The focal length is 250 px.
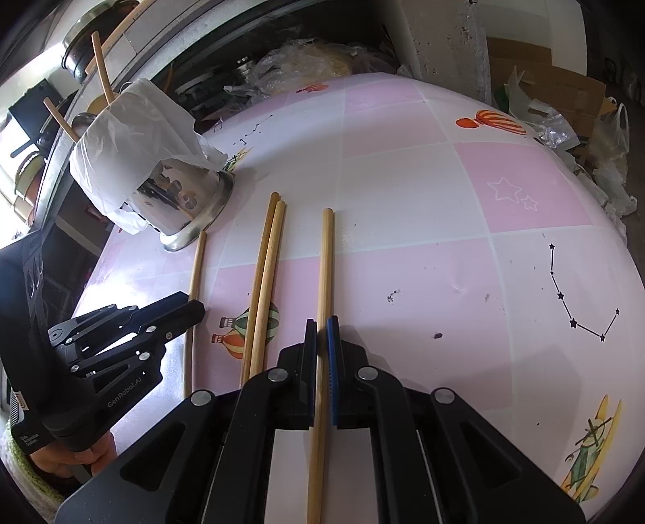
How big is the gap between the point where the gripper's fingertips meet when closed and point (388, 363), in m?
0.038

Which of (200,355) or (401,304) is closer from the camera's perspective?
(401,304)

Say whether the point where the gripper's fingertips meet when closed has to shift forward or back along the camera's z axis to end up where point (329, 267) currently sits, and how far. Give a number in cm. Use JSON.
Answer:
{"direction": "forward", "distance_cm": 2.2}

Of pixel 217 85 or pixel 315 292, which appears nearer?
pixel 315 292

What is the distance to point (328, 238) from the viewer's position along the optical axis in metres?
0.161

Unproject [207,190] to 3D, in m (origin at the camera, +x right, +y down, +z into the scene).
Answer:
(-0.116, -0.078, 0.231)

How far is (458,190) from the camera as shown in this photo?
0.145 m

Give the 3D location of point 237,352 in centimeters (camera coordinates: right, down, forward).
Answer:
(-5.3, 5.6, 14.8)

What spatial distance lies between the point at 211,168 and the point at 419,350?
0.231 metres

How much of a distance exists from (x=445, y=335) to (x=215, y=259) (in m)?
0.184

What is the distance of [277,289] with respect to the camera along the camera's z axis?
0.161 metres

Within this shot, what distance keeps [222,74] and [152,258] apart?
0.732m

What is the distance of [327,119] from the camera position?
0.260 m

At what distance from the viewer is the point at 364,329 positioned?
0.127 meters

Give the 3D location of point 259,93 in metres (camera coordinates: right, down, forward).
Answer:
(-0.133, -0.385, 0.443)

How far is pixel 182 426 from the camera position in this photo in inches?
2.06

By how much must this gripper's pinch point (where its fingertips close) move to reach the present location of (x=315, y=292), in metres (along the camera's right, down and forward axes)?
(-0.003, -0.021, 0.020)

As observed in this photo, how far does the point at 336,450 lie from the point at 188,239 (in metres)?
0.231

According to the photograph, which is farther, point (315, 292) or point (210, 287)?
point (210, 287)

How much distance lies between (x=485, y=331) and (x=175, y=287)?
0.802 ft

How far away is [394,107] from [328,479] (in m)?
0.327

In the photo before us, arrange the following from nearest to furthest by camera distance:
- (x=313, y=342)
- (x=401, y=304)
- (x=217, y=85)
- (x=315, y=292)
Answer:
(x=313, y=342) → (x=401, y=304) → (x=315, y=292) → (x=217, y=85)

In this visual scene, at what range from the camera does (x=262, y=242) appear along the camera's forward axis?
0.596ft

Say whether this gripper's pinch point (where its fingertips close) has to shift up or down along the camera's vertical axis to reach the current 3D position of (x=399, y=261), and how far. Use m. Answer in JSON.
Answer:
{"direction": "up", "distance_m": 0.039}

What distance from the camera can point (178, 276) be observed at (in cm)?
21.5

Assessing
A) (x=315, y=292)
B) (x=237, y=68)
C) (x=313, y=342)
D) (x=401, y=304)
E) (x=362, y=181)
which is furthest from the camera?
(x=237, y=68)

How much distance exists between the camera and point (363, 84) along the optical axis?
294mm
